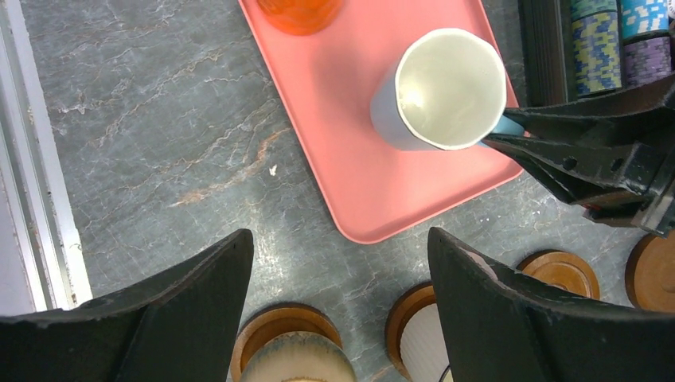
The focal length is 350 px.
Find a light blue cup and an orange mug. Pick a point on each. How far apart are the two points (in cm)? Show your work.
Light blue cup: pixel (439, 99), depth ≈ 30.5 cm
Orange mug: pixel (306, 17), depth ≈ 28.7 cm
Difference in the image plane ≈ 13.3 cm
Depth difference = 30.5 - 28.7 = 1.8 cm
Straight-line distance = sqrt(difference in the image plane^2 + depth difference^2) = sqrt(13.3^2 + 1.8^2) = 13.4 cm
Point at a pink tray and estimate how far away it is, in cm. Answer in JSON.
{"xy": [390, 187], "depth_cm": 34.7}
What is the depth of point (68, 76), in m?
0.302
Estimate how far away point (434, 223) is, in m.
0.359
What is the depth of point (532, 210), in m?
0.374
